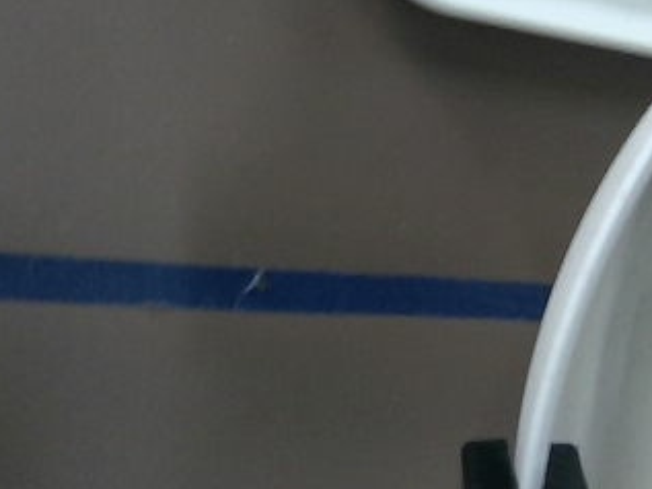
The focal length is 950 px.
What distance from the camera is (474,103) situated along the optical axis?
22.2cm

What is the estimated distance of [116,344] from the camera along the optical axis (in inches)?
8.53

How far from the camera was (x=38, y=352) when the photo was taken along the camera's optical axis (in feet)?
0.698

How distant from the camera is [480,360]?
242 millimetres

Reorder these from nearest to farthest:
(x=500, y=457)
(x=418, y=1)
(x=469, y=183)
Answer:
1. (x=500, y=457)
2. (x=418, y=1)
3. (x=469, y=183)

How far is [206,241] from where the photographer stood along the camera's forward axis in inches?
8.47

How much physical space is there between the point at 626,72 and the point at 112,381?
14.2 centimetres

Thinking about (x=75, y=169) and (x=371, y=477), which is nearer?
(x=75, y=169)

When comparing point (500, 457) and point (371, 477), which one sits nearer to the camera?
point (500, 457)

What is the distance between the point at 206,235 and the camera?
0.215m

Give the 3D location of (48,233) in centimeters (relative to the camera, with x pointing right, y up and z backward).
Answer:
(-5.7, 0.3, -20.6)

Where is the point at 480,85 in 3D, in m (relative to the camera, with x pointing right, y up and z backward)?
(0.036, 0.038, -0.221)

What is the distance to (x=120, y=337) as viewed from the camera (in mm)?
216

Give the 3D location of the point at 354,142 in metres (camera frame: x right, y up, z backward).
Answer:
(0.007, 0.023, -0.217)

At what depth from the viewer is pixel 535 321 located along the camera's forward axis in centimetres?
24.3

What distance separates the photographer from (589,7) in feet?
0.720

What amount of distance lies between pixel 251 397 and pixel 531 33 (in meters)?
0.108

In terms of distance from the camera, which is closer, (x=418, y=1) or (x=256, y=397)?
(x=418, y=1)

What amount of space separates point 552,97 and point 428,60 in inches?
1.34

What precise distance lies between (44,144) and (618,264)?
0.117 meters

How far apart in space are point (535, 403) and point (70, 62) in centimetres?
11.4

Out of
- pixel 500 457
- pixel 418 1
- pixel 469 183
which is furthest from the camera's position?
pixel 469 183

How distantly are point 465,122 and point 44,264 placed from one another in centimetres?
9.8
